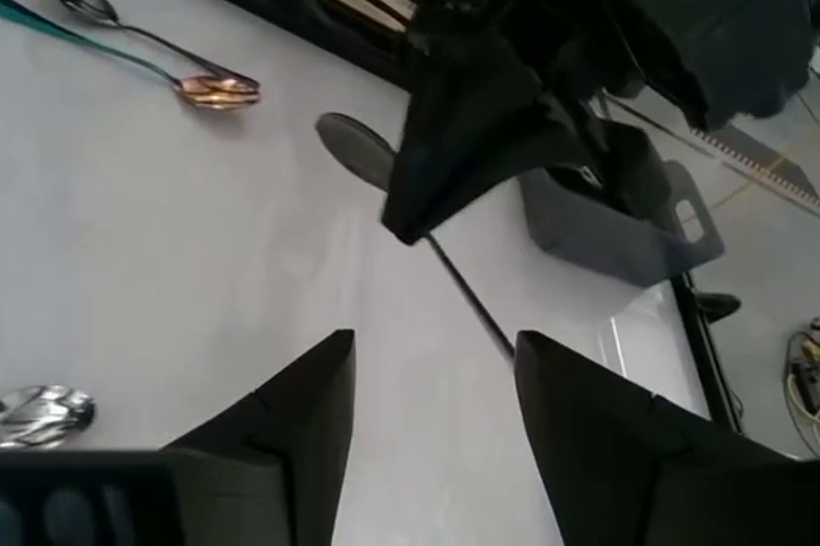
Consider two claims. First: the slim black metal spoon near (359, 150) is farther from the lens than the silver spoon near (41, 414). Second: the silver spoon near (41, 414) is farther from the lens than the slim black metal spoon near (359, 150). Which one is correct, the first claim or the second claim? -> The first claim
Is the right half of the image free of the silver spoon near (41, 414)? -> Yes
If the arm is centered on the slim black metal spoon near (359, 150) and needs to be centered on the silver spoon near (41, 414), does it move right or left in the camera view? -> Left
If depth keying removed only the more distant of the slim black metal spoon near (359, 150) and the silver spoon near (41, 414), would the silver spoon near (41, 414) stay in the picture? -> Yes
